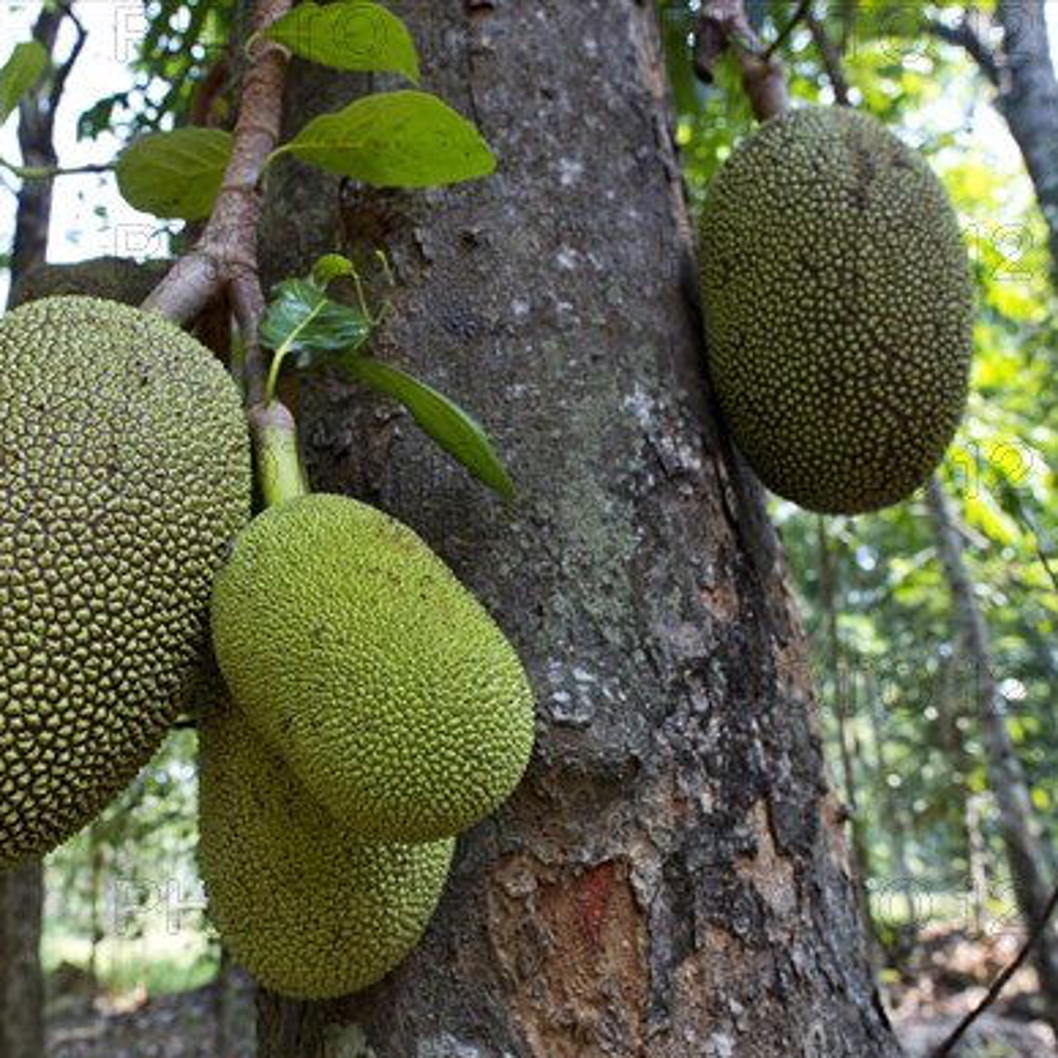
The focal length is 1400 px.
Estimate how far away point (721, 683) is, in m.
0.814
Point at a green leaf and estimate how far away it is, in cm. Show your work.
Pixel: (396, 143)
Opposite edges: (284, 145), (489, 148)
Apparent size = sqrt((489 - 284)^2 + (148 - 145)^2) = 205 px
Real size ≈ 12.7 cm
Depth = focal length * real size / apparent size = 1400 * 12.7 / 205 = 86.7 cm
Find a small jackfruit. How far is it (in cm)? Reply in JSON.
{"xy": [1, 598], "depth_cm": 68.4}
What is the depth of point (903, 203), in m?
1.025
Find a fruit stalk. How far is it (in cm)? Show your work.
Pixel: (276, 454)
Opposite edges: (268, 402), (284, 500)
Apparent size = sqrt((284 - 268)^2 + (500 - 402)^2) = 99 px
Real size ≈ 6.0 cm
Depth = focal length * real size / apparent size = 1400 * 6.0 / 99 = 84.8 cm
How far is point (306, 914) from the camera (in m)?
0.737
